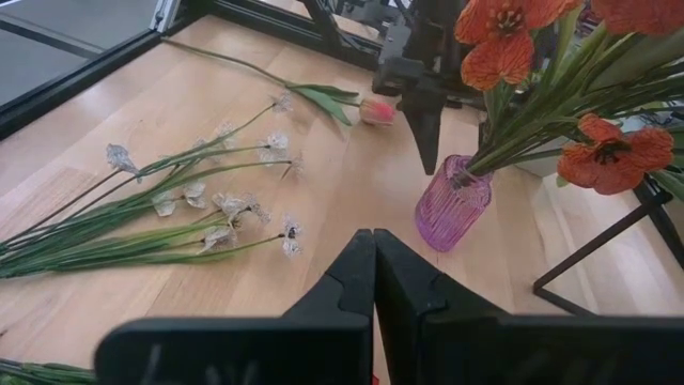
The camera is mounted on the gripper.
Toward the pink vase seen at (450, 209) in the image: is the stem seen at (186, 47) moved up or down? Down
Which way, left or right, should the pink vase seen at (450, 209) be dragged across the image to reach the stem seen at (186, 47)? Left
Fingers open to 0.021 metres. Is the pink vase seen at (450, 209) too wide for them? Yes
Answer farther or closer: relative to the camera, which way must the stem seen at (186, 47) move to reach the pink vase seen at (450, 209)? Closer
